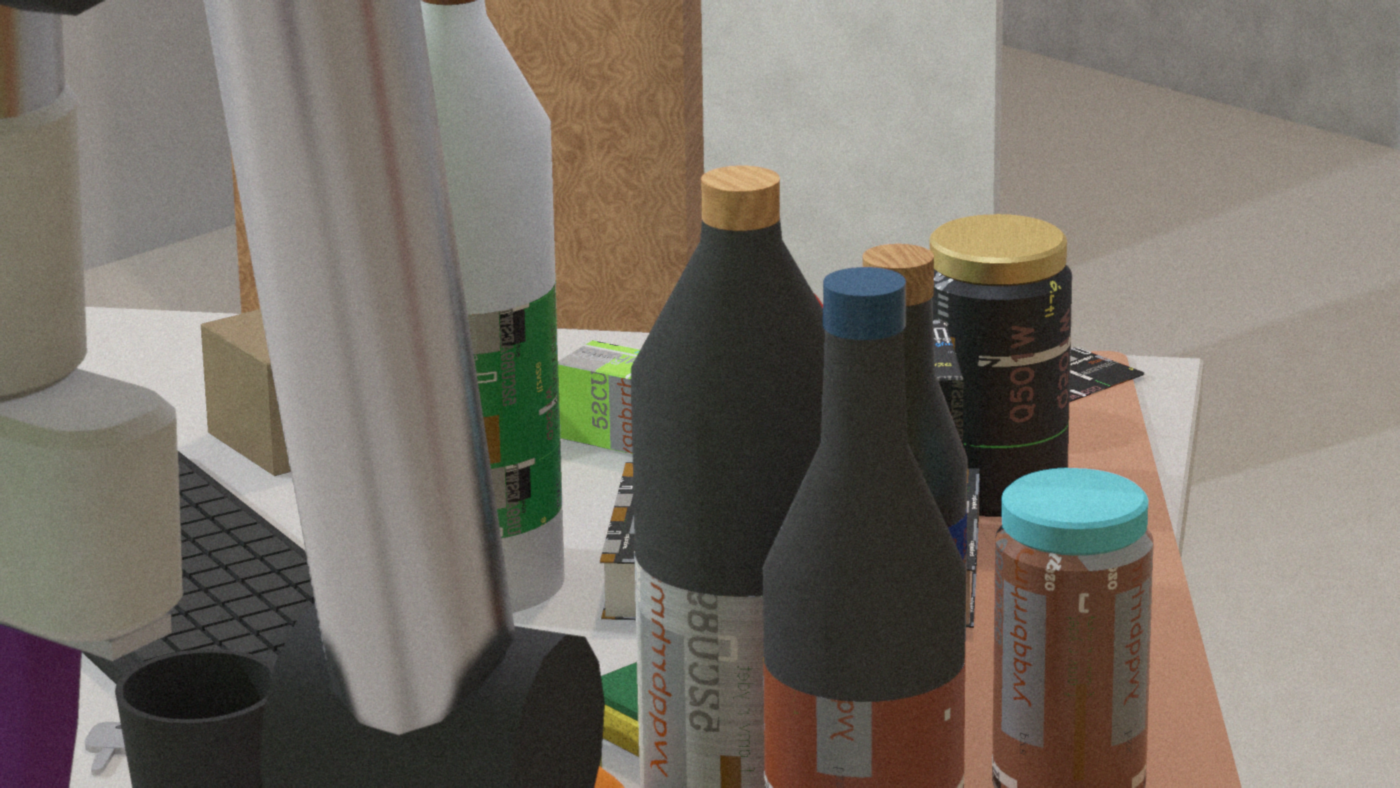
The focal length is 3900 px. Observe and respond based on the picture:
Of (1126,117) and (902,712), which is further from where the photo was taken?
(1126,117)

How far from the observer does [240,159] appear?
1.24m

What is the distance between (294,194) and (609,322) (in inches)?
117.04

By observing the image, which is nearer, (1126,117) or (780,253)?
(780,253)

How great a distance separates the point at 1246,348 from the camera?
171.52 inches

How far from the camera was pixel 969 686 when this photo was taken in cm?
178.3

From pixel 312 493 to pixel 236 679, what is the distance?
284 mm

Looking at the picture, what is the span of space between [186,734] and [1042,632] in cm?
36.0

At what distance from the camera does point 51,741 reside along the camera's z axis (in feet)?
3.48

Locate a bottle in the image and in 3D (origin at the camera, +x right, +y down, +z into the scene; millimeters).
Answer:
(718, 481), at (7, 33, 1493)

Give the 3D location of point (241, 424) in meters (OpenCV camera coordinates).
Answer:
(-0.240, 0.016, 2.044)

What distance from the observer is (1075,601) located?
5.298 ft

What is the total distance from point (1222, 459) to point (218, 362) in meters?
2.17

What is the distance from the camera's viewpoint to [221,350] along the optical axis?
6.707 feet

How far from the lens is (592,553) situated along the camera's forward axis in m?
1.93

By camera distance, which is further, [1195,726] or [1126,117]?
[1126,117]

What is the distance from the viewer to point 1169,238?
15.404ft

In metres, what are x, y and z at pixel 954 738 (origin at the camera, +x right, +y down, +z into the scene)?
(0.095, 0.129, 1.463)
